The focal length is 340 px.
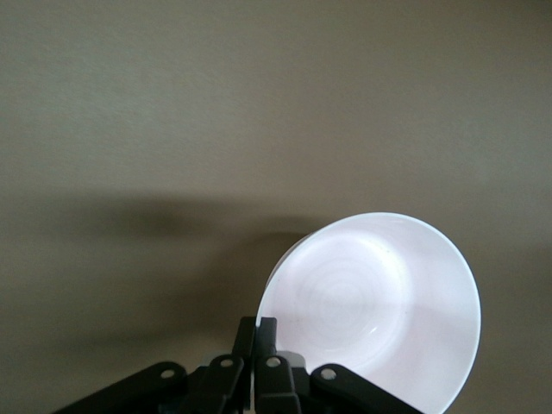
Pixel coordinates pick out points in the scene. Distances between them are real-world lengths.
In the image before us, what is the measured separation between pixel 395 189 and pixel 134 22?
0.243 metres

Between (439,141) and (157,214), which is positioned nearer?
(157,214)

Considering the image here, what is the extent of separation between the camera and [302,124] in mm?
268

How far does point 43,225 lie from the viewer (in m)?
0.222

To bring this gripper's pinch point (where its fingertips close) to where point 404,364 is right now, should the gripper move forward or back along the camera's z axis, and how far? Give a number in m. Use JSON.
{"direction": "forward", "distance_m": 0.021}

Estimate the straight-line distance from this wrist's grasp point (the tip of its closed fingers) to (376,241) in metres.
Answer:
0.084

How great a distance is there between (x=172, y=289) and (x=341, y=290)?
132 millimetres

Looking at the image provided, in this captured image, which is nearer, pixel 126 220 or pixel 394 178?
pixel 126 220

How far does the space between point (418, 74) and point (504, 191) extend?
160 mm

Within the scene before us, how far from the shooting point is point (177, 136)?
239 mm

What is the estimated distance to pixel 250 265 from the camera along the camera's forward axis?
0.272 metres

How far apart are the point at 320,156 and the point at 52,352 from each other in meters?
0.247

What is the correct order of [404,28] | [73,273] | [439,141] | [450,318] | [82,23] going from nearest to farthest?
[450,318]
[82,23]
[73,273]
[404,28]
[439,141]

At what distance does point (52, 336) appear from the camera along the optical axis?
23.4 centimetres

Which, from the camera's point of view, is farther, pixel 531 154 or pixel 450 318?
pixel 531 154

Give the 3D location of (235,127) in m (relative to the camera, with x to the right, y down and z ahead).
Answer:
(-0.033, -0.063, 0.251)

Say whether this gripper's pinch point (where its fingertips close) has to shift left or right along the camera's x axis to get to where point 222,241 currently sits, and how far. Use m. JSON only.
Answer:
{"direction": "left", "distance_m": 0.033}

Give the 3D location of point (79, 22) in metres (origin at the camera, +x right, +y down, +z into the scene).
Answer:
(-0.126, -0.119, 0.210)

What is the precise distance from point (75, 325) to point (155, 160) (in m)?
0.131

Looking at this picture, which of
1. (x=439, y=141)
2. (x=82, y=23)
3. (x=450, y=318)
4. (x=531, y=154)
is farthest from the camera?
(x=531, y=154)

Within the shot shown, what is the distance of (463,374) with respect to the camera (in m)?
0.162

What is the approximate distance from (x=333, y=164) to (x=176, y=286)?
6.30 inches

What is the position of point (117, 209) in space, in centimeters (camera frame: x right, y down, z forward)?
(-11.3, -0.1, 23.4)

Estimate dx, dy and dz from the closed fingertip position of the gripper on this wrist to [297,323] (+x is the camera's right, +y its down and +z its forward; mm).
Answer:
(22, 3, 30)

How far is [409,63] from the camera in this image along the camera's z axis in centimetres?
29.0

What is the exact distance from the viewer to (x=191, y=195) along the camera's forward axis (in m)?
0.249

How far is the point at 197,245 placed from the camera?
25.6 cm
